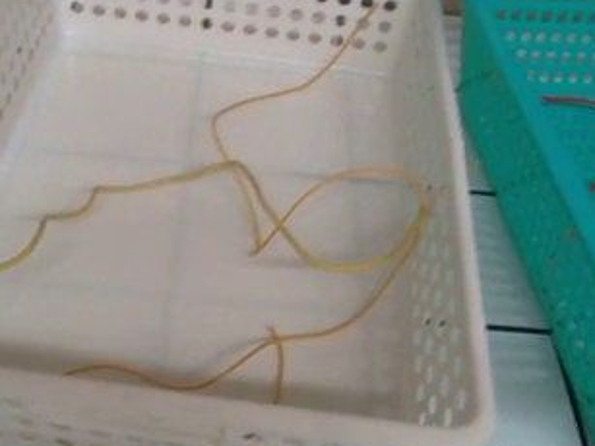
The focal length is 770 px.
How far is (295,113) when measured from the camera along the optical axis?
496 mm

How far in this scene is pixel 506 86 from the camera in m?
0.370

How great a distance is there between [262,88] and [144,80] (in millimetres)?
78

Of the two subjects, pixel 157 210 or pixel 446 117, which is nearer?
pixel 446 117

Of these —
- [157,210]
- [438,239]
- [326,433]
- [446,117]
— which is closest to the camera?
[326,433]

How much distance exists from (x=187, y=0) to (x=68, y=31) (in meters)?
0.086

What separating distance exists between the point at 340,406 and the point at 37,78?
28.9 centimetres

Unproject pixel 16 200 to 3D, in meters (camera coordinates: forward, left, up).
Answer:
(0.414, 0.156, 0.012)

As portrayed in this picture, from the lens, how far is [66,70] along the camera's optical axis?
497mm

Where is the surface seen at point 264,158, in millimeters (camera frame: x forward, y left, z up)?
(463, 21, 39)

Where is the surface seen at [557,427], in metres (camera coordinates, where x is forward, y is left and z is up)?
(0.366, -0.121, -0.096)

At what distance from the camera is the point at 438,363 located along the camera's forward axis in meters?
0.323

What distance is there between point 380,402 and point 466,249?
0.086m

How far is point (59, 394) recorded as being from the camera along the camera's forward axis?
0.853 ft

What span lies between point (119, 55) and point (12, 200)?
14.9cm

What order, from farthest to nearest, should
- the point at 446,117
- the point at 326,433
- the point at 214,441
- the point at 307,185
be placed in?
the point at 307,185
the point at 446,117
the point at 214,441
the point at 326,433

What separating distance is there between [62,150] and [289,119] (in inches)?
5.62

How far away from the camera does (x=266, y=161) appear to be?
1.511 feet

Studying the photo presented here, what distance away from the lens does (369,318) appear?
391mm

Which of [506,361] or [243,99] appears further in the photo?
[243,99]

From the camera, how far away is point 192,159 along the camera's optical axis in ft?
1.489

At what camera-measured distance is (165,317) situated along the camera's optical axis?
1.230ft

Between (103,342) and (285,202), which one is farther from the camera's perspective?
(285,202)
